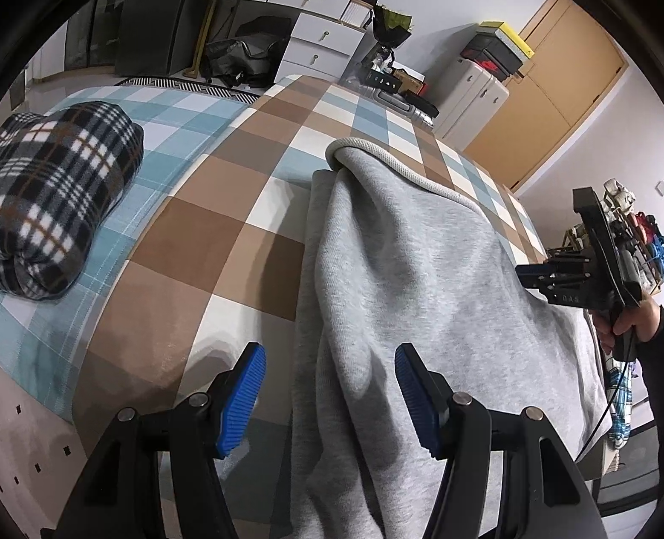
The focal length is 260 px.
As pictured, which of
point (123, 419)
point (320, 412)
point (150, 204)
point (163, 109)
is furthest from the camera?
point (163, 109)

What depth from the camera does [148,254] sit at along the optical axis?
133mm

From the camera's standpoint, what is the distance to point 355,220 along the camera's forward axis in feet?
0.56

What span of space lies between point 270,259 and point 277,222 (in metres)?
0.04

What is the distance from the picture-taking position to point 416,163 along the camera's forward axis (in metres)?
0.37

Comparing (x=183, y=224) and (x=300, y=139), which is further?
(x=300, y=139)

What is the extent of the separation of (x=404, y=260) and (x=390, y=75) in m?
1.18

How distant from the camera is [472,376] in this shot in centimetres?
14.3

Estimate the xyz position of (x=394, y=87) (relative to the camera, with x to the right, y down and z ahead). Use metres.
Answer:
(0.281, -0.818, 0.946)

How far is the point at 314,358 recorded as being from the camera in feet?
0.42

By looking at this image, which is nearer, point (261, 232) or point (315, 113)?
point (261, 232)

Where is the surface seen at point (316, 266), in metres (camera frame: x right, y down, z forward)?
(-0.008, -0.002, 0.137)

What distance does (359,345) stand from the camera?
0.12 metres

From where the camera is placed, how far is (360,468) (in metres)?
0.09

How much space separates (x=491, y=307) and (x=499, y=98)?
1465mm

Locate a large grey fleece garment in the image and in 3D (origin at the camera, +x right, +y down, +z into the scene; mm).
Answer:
(415,289), at (49, 12, 149)

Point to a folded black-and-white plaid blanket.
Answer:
(53, 196)

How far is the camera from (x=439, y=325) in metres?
0.15

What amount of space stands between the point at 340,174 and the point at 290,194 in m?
0.05
